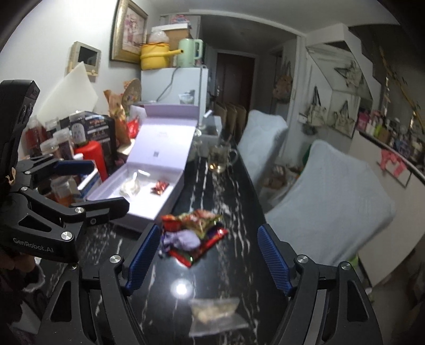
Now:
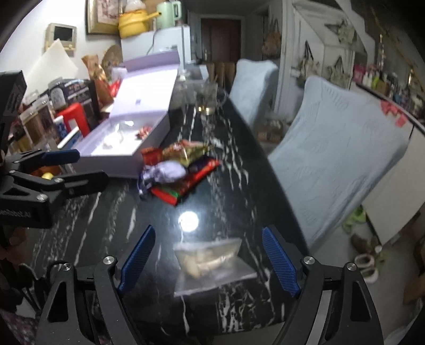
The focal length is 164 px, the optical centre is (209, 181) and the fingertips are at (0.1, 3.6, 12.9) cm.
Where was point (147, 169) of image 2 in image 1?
[167, 235]
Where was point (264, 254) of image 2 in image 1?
[255, 310]
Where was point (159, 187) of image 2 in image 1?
[176, 250]
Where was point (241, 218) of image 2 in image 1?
[241, 282]
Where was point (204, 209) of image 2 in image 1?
[212, 273]
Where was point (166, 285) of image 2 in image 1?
[181, 329]
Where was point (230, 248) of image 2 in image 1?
[230, 305]
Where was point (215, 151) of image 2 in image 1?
[223, 219]
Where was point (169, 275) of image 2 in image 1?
[184, 322]
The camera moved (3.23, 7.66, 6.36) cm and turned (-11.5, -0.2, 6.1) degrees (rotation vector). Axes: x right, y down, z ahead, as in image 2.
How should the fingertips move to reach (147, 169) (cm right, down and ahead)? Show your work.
Match in image 1: (167, 235)
Lens distortion: too large to triangulate
Estimated depth ≈ 27.8 cm
Right of the camera ≈ -11.0 cm
Down from the camera ≈ -2.1 cm
Offset = (right, down, depth) - fingertips = (-11.0, -2.1, 27.8) - (0.1, 3.6, 12.9) = (-11.1, -5.7, 14.9) cm
Would closing now pinch that exact spot? no
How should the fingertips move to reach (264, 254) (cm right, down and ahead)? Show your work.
Match in image 1: (255, 310)
Lens distortion: too large to triangulate
Estimated depth ≈ 20.2 cm
Right of the camera ≈ 7.7 cm
Down from the camera ≈ 10.2 cm
Offset = (right, down, depth) - fingertips = (7.7, 10.2, 20.2) - (0.1, 3.6, 12.9) = (7.6, 6.6, 7.3) cm
Would closing now pinch that exact spot? no
